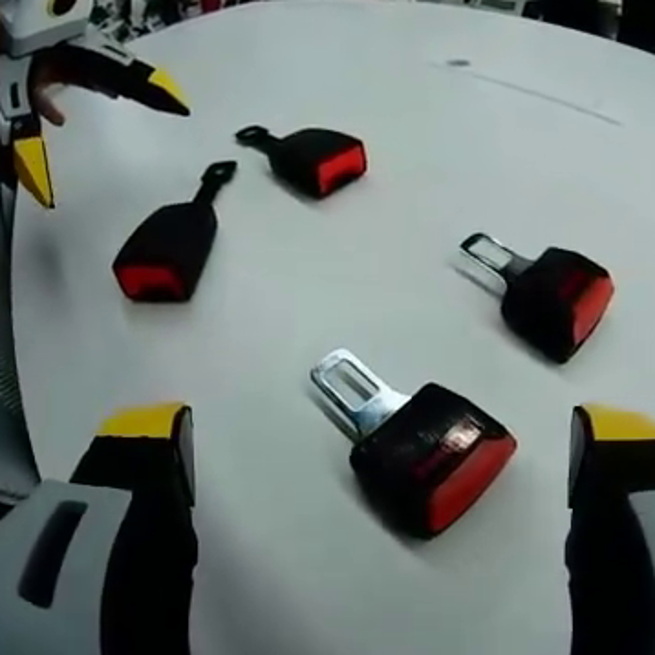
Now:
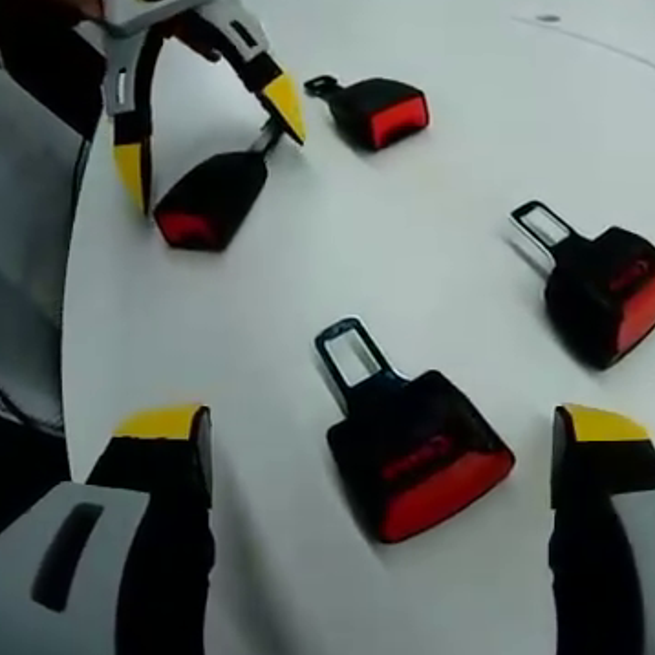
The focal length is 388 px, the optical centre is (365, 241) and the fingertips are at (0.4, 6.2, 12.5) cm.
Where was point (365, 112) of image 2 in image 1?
[309, 162]
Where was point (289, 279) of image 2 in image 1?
[266, 322]
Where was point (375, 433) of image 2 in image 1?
[394, 442]
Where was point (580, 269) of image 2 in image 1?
[532, 286]
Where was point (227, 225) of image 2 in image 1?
[190, 275]
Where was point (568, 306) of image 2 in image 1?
[525, 316]
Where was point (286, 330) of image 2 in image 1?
[274, 369]
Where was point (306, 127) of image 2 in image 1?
[244, 176]
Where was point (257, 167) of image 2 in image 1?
[210, 218]
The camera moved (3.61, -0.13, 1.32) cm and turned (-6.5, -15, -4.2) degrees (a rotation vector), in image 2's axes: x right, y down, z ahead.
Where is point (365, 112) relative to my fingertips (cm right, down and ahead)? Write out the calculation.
Match in image 1: (309, 162)
Lens distortion: small
Corrected for the turn = (309, 162) rotated by (6.5, 15, 4.2) degrees = (419, 115)
Shift in x = 419 - 365 = 54 px
Pixels from centre = 419 - 365 = 54 px
Depth = (focal length · move right - pixels from centre · move ahead) / shift = (388 · 3.61 - 54 · 1.32) / 54 = (1400.68 - 71.28) / 54 = 1329.4 / 54 = 24.6 cm
Right of the camera ≈ 0.0 cm
Down from the camera ≈ -8.5 cm
Offset = (right, down, depth) - fingertips = (0.0, -8.5, 24.6) - (0.4, 6.2, 12.5) = (-0.4, -14.7, 12.1) cm
Would closing now pinch that exact spot? no
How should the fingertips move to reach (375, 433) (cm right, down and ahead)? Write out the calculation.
Match in image 1: (394, 442)
Lens distortion: noticeable, but triangulation still works here
Corrected for the turn = (394, 442) rotated by (6.5, 15, 4.2) degrees = (483, 402)
Shift in x = 483 - 375 = 108 px
Pixels from centre = 483 - 365 = 118 px
Depth = (focal length · move right - pixels from centre · move ahead) / shift = (388 · 3.61 - 118 · 1.32) / 108 = (1400.68 - 155.76) / 108 = 1244.92 / 108 = 11.5 cm
Right of the camera ≈ 0.3 cm
Down from the camera ≈ 6.3 cm
Offset = (right, down, depth) - fingertips = (0.3, 6.3, 11.5) - (0.4, 6.2, 12.5) = (-0.1, 0.1, -1.0) cm
Would closing now pinch that exact spot? yes
